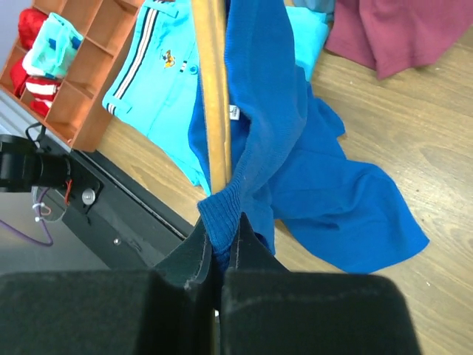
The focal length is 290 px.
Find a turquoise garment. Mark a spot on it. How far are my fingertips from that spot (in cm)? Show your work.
Where the fingertips would meet: at (226, 217), depth ≈ 14.9 cm
Turquoise garment: at (58, 41), depth ≈ 48.4 cm
Ahead = object depth − fingertip depth = 48.4 − 14.9 = 33.5 cm
Right of the fingertips ≈ -29.9 cm
Down from the fingertips ≈ -25.3 cm
Distance = √(ahead² + right² + down²) = √(33.5² + (-29.9)² + (-25.3)²) = 51.5 cm
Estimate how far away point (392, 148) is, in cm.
36.2
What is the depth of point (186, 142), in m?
0.431
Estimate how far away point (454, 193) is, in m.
0.336
